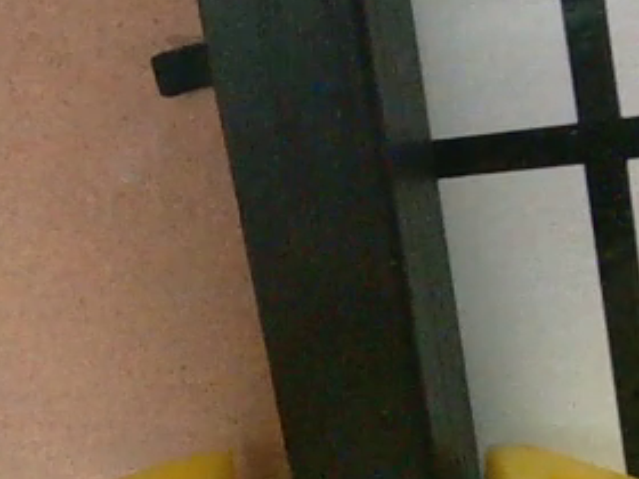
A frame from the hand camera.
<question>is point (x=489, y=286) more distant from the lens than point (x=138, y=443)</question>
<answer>No</answer>
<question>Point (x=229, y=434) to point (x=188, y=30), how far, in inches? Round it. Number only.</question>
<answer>2</answer>
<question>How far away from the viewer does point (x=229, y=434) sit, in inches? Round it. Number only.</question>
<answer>4</answer>
